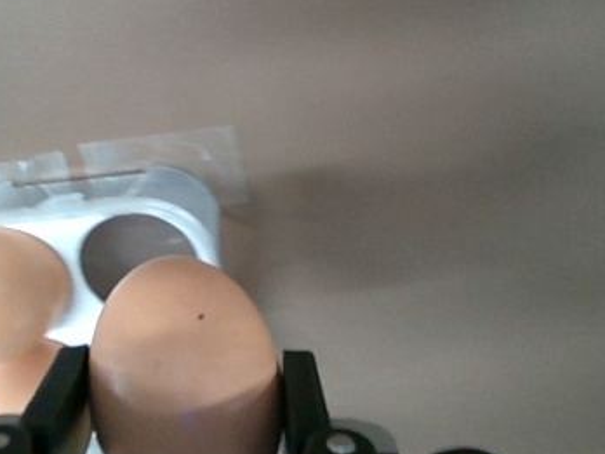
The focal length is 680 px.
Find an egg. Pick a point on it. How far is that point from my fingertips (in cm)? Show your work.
Where the fingertips would meet: pixel (189, 386), depth: about 16.4 cm
Egg: pixel (185, 369), depth: about 13.9 cm
Forward = object depth - fingertip depth = 13.9 - 16.4 = -2.5 cm
Right of the fingertips: about 0.1 cm
Down from the fingertips: about -1.3 cm
Total distance = sqrt(forward^2 + right^2 + down^2) = sqrt((-2.5)^2 + 0.1^2 + (-1.3)^2) = 2.8 cm
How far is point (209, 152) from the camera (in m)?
0.241
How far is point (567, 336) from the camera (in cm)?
26.0
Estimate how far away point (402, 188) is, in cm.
24.2
